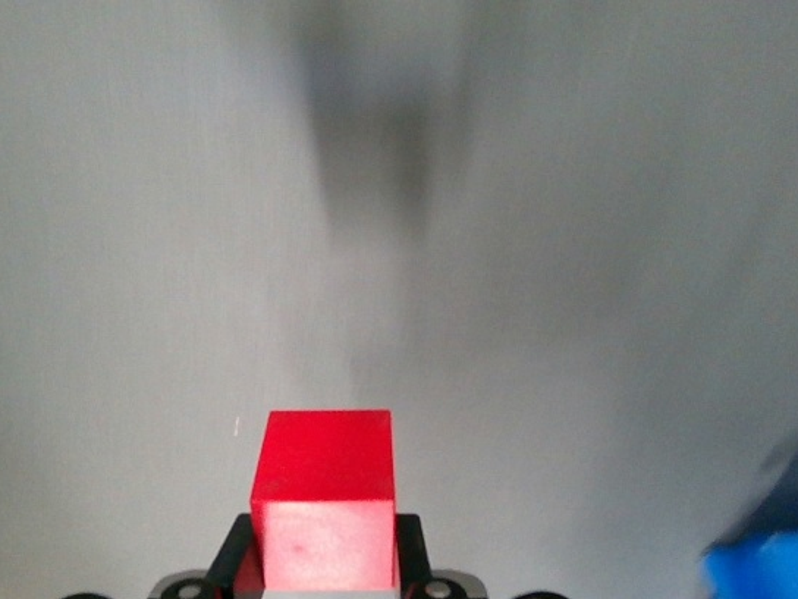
For a two-finger grasp, how wide is the red cube, in inches? Tell me briefly.
=> The physical width of the red cube comes out to 1.3 in.
Looking at this photo, what's the depth of the red cube, in inches? Tell me briefly.
=> The red cube is at a depth of 5.5 in.
